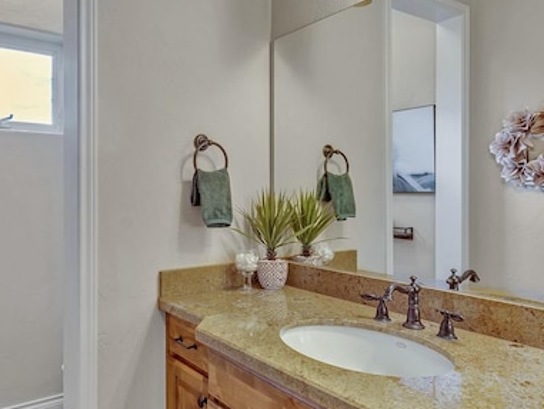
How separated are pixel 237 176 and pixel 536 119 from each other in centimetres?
98

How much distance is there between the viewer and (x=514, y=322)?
1.17 metres

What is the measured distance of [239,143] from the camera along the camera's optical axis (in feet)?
5.70

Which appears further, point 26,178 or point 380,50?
point 26,178

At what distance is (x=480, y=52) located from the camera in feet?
4.15

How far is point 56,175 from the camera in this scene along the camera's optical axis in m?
2.25

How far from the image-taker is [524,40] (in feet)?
3.89

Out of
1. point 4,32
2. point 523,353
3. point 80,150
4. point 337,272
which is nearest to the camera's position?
point 523,353

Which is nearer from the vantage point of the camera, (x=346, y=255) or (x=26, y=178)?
(x=346, y=255)

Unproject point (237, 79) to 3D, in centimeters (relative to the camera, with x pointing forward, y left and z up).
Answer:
(173, 15, 51)

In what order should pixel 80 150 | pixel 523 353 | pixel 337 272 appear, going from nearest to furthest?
pixel 523 353
pixel 80 150
pixel 337 272

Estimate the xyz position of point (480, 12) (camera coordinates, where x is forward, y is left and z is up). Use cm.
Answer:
(126, -56, 53)

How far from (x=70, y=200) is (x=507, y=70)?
1.33 m

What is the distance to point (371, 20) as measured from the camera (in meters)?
1.55

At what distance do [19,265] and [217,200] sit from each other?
1.33 metres

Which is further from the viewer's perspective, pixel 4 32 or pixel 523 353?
pixel 4 32

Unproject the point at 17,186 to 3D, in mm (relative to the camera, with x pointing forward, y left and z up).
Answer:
(2115, 1358, 95)

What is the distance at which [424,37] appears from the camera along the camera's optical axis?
1400 mm

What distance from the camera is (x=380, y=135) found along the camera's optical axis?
158cm

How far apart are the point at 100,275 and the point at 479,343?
1.10 m

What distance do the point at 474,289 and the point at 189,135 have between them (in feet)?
3.43

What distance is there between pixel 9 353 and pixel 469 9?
250 centimetres

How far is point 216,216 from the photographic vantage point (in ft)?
5.04
